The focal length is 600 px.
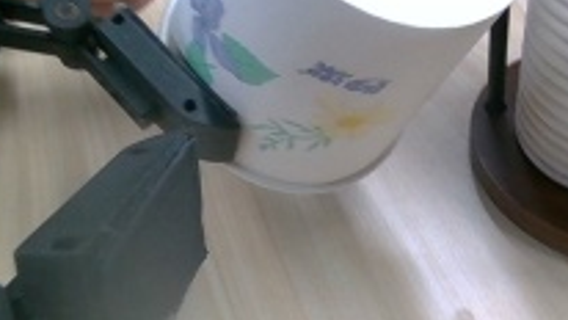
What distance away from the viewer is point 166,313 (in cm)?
8.7

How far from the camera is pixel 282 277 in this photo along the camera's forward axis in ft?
0.66

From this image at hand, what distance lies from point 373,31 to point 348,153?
0.154 ft

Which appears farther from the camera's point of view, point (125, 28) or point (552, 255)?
point (552, 255)

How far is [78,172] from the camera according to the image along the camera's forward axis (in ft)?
0.83

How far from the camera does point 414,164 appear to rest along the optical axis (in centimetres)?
22.3

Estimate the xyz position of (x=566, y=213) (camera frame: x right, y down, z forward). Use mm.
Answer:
(88, 17, 179)

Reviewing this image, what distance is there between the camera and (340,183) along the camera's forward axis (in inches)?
6.17

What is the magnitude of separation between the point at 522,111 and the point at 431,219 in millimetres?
48

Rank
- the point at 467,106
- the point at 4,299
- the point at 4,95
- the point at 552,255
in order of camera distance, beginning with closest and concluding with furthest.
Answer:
the point at 4,299
the point at 552,255
the point at 467,106
the point at 4,95

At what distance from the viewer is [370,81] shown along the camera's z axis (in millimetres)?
109

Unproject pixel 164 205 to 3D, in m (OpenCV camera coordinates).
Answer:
(-0.016, 0.006, 0.085)

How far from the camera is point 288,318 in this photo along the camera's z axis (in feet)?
0.62

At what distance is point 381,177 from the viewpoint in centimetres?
22.2

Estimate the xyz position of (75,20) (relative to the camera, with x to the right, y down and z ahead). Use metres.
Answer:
(-0.046, -0.032, 0.140)

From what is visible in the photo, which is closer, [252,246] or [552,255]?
[552,255]

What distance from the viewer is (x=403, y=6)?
95mm

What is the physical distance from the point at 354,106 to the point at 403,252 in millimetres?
93

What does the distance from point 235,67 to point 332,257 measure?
0.10 m

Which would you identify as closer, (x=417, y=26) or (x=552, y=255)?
(x=417, y=26)

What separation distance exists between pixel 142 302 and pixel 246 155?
7.1cm

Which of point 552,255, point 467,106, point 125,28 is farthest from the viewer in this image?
point 467,106

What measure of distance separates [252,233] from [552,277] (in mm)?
102
